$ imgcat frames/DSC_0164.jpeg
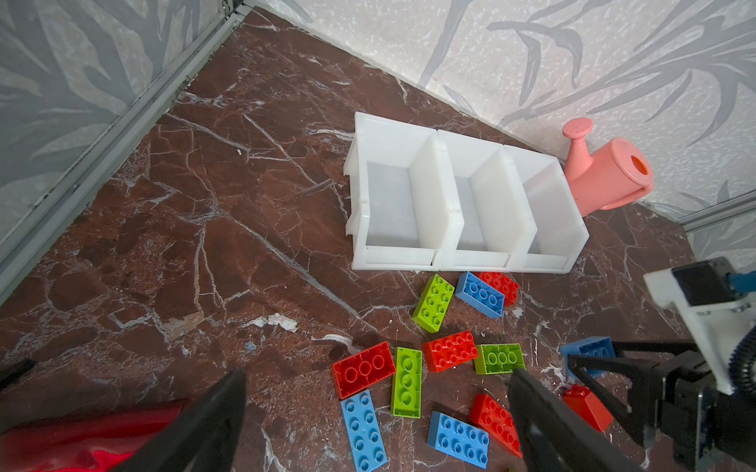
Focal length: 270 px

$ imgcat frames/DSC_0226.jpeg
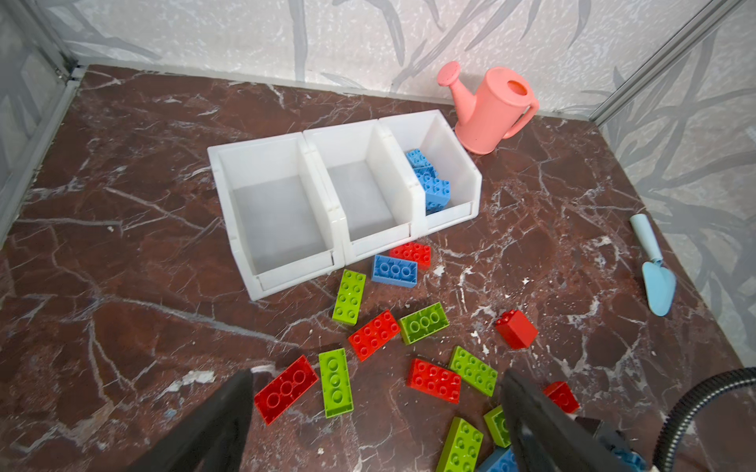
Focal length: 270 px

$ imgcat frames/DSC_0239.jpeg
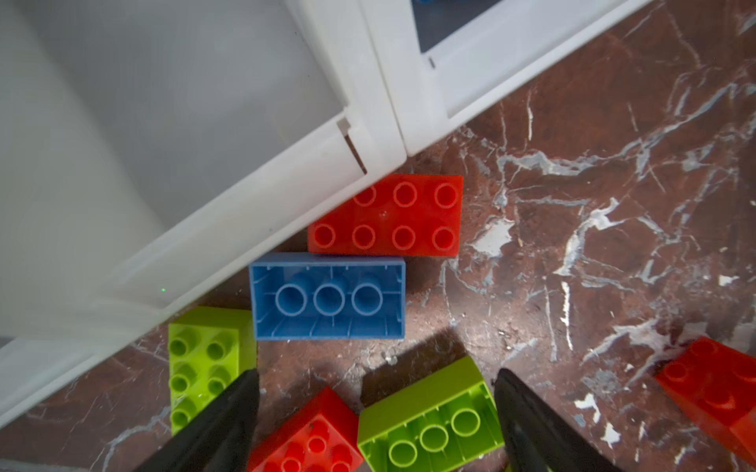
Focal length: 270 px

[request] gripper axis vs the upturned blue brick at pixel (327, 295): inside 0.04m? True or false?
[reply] True
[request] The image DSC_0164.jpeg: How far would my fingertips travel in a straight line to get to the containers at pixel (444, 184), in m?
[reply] 0.285
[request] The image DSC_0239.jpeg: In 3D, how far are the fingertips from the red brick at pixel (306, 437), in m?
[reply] 0.058
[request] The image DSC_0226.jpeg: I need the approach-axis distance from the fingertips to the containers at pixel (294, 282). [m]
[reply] 0.212
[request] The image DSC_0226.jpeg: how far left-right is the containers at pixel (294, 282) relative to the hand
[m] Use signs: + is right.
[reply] -0.099
